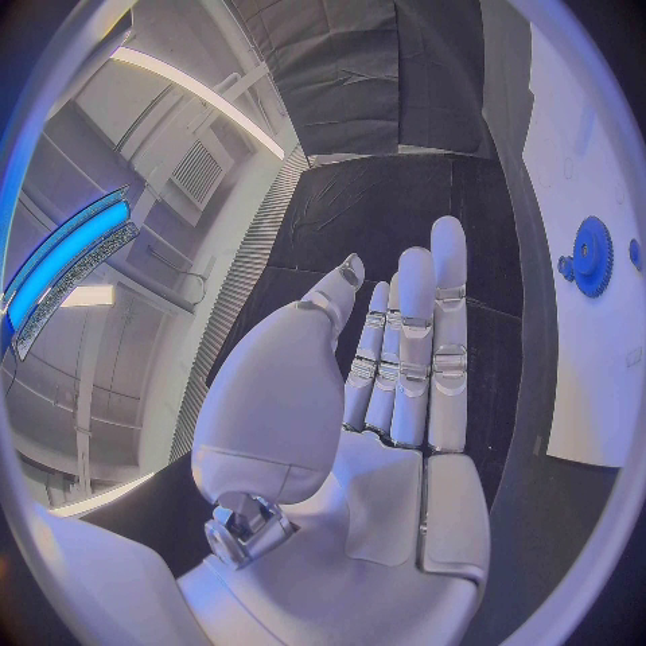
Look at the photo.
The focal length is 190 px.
[request] How much more depth does the spot at pixel 232,300 have than the spot at pixel 400,190? (in m) Digits only.
[reply] 0.45
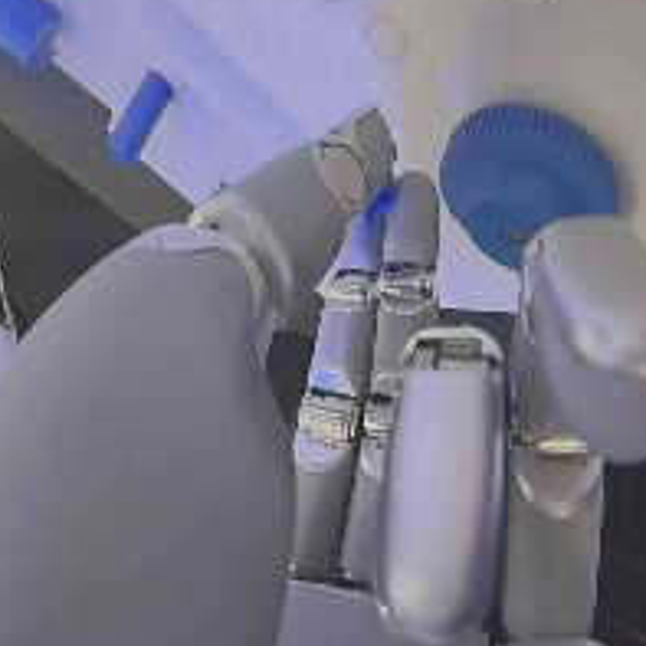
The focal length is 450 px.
[request] How much more depth does the spot at pixel 277,50 have than the spot at pixel 605,145? (in m) Digits only.
[reply] 0.04
